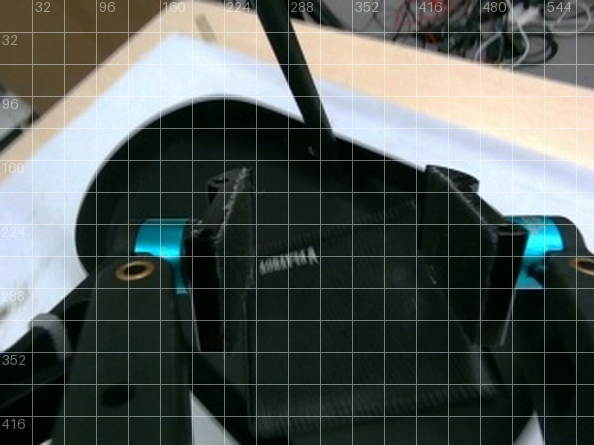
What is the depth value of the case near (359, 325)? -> 18.6 cm
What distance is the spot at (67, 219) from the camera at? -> 32.3 cm
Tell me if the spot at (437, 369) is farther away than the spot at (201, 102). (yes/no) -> No
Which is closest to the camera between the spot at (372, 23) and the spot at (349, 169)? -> The spot at (349, 169)
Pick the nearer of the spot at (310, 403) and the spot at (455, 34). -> The spot at (310, 403)
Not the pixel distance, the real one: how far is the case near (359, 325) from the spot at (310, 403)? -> 4.0 cm
